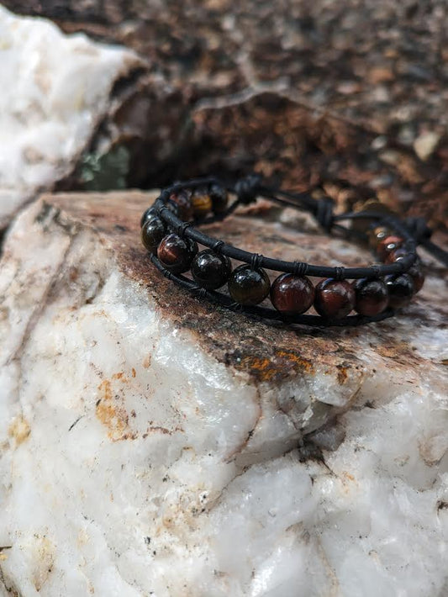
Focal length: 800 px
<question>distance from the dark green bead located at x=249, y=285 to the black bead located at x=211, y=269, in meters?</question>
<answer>Around 0.008 m</answer>
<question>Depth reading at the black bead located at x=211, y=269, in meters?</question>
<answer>Around 0.155 m</answer>
